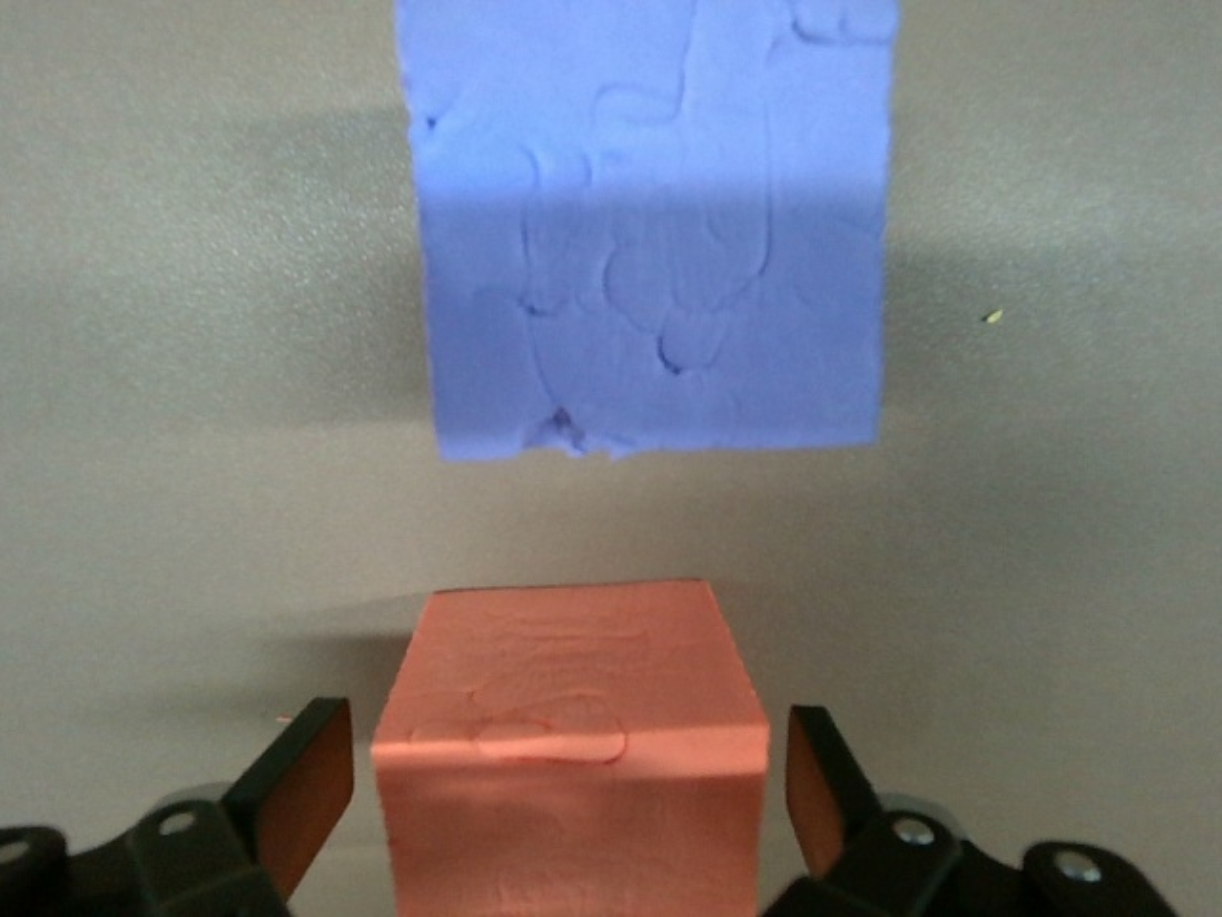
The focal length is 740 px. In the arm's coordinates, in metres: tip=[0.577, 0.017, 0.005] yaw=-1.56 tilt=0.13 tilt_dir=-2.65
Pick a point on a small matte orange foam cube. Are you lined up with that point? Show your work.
Small matte orange foam cube: pixel (569, 744)
Spot straight below the gripper: (570, 746)
Gap right in the image ≈ 0.001 m
Gap up in the image ≈ 0.028 m
Image right, in the arm's axes = (cos(yaw), sin(yaw)) = (cos(-1.56), sin(-1.56)) = (0.011, -1.000)
Image up, in the arm's axes = (-sin(yaw), cos(yaw)) = (1.000, 0.011)
Move = gap right × image right + gap up × image up = 0.001 × (0.011, -1.000) + 0.028 × (1.000, 0.011) = (0.028, -0.001) m
Goal = tip + move = (0.577, 0.017) + (0.028, -0.001) = (0.605, 0.016) m
Length of the move = √(0.028² + (-0.001)²) = 0.028 m
Lined up (within 0.02 m)? 0.028 ≥ 0.02, so no
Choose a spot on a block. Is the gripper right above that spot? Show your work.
Block: pixel (652, 180)
Spot straight below the gripper: (570, 746)
Gap right in the image ≈ 0.015 m
Gap up in the image ≈ 0.110 m
Image right, in the arm's axes = (cos(yaw), sin(yaw)) = (cos(-1.56), sin(-1.56)) = (0.011, -1.000)
Image up, in the arm's axes = (-sin(yaw), cos(yaw)) = (1.000, 0.011)
Move = gap right × image right + gap up × image up = 0.015 × (0.011, -1.000) + 0.110 × (1.000, 0.011) = (0.110, -0.014) m
Goal = tip + move = (0.577, 0.017) + (0.110, -0.014) = (0.687, 0.003) m
Length of the move = √(0.110² + (-0.014)²) = 0.111 m
Lined up (within 0.02 m)? 0.111 ≥ 0.02, so no
